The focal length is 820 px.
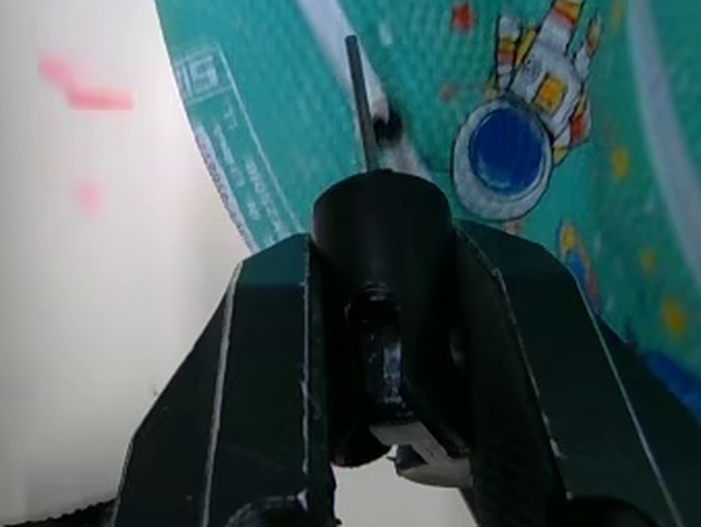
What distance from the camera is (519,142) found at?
128 mm

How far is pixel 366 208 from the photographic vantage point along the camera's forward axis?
0.091m

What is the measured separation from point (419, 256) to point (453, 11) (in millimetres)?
51

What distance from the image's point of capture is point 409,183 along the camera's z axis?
0.094 metres

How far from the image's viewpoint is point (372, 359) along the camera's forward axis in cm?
8.4

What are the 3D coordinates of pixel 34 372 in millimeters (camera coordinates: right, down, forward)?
(-68, 23, 172)

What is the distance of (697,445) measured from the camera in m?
0.067

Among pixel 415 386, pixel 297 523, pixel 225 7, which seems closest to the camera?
pixel 297 523

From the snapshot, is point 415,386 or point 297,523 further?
point 415,386

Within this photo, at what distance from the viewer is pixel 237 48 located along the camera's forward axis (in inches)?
4.88

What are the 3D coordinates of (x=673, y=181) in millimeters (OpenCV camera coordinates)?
(35, -9, 90)

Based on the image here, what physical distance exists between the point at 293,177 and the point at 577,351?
0.066 metres

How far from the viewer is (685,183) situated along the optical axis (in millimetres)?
88

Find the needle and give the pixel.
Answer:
[359,104]

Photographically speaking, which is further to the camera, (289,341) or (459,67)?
(459,67)

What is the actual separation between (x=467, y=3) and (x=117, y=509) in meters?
0.092

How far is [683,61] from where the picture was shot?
0.288ft

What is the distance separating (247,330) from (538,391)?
0.086ft
